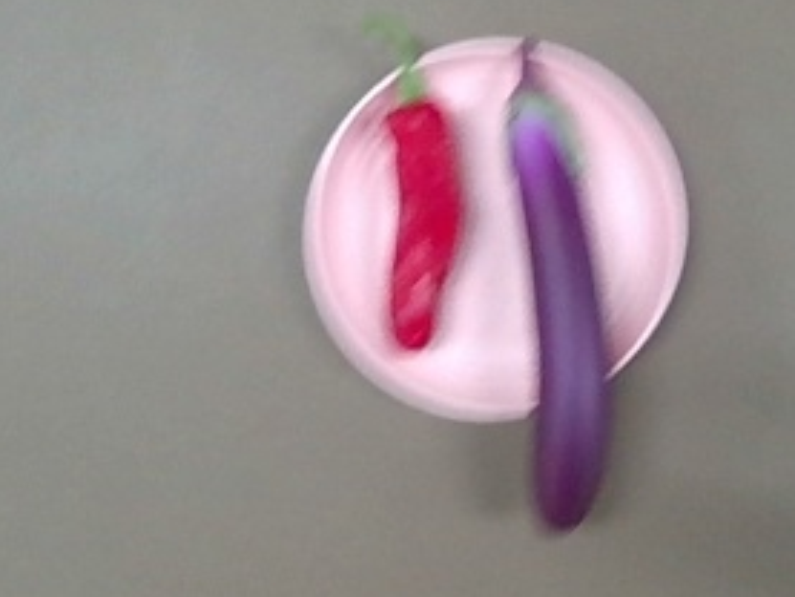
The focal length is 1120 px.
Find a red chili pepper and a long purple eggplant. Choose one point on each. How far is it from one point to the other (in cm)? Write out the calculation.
Red chili pepper: pixel (431, 208), depth ≈ 57.5 cm
Long purple eggplant: pixel (572, 331), depth ≈ 53.9 cm
Offset across the image ≈ 9.2 cm
Depth offset = 57.5 - 53.9 = 3.6 cm
Total distance = √(offset across the image² + depth offset²) = √(9.2² + 3.6²) = 9.9 cm
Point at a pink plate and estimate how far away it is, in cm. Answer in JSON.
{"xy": [474, 374], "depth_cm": 60.8}
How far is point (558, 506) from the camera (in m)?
0.558
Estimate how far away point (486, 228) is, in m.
0.611
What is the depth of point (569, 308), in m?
0.540
